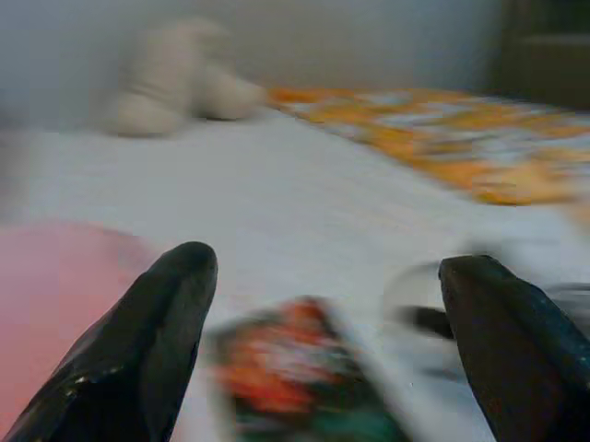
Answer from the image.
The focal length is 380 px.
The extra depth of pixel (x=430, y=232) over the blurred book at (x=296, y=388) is 0.241 m.
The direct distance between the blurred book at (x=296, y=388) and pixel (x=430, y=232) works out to 0.341 m.
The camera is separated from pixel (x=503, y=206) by 0.644 m.
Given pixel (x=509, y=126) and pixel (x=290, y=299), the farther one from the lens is pixel (x=509, y=126).
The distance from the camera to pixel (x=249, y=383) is 0.334 m.
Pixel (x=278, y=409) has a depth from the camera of 0.315 m.
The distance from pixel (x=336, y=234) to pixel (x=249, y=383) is 0.281 m.
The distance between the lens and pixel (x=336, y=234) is 0.564 m.
